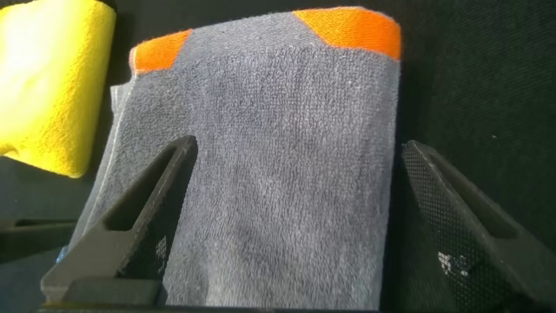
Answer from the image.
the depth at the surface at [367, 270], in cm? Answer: 12.6 centimeters
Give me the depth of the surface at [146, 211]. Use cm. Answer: 8.4 centimeters
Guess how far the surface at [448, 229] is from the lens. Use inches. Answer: 3.6 inches
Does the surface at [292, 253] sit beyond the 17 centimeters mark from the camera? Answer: No
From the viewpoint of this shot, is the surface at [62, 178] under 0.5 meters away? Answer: Yes
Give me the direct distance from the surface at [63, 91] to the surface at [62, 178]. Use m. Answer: 0.092 meters
